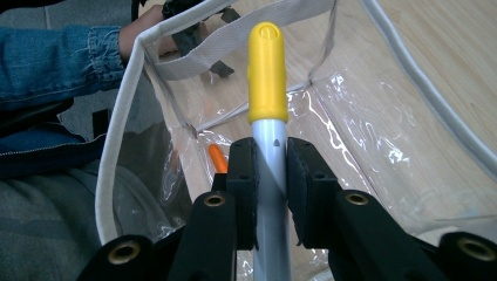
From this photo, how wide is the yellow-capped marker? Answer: approx. 1.9 centimetres
